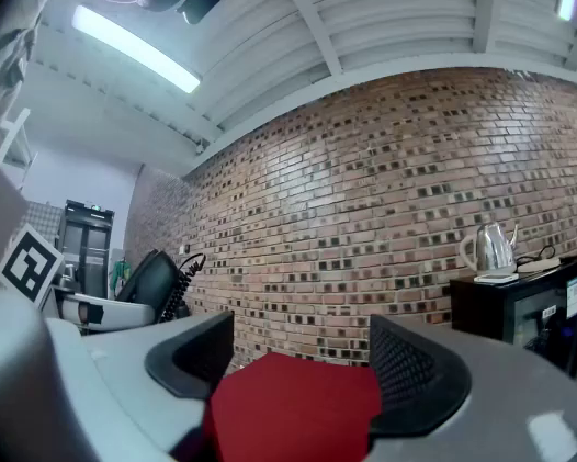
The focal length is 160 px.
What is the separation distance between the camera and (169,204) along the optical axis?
223.7 cm

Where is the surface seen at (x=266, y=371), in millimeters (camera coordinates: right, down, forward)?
(-96, 549, 528)

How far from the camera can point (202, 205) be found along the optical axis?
1.646 metres

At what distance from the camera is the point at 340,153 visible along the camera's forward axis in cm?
94.6

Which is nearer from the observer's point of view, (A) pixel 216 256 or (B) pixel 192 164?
(A) pixel 216 256

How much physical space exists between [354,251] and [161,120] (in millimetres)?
2544

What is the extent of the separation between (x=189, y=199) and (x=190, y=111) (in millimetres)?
1058

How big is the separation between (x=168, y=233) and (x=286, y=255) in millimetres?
1976

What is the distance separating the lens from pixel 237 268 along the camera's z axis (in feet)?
3.956

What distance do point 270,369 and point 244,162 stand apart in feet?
4.879

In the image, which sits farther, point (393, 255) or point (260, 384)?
point (393, 255)

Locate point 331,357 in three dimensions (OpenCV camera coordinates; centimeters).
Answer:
(22.6, 68.1, 73.9)

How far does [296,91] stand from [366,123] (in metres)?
0.828

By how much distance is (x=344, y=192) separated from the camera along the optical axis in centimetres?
88.8

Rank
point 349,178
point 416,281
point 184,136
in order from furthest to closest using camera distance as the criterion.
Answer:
point 184,136
point 349,178
point 416,281

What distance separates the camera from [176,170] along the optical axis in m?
2.005

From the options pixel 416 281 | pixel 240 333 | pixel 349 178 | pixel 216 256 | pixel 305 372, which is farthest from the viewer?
pixel 216 256

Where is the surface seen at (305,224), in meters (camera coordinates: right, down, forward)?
(0.101, -0.040, 0.978)

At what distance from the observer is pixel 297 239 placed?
3.232ft

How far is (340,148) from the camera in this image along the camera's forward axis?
95.2 centimetres

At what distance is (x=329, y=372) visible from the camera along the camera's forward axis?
0.503m

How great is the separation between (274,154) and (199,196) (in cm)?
103.6
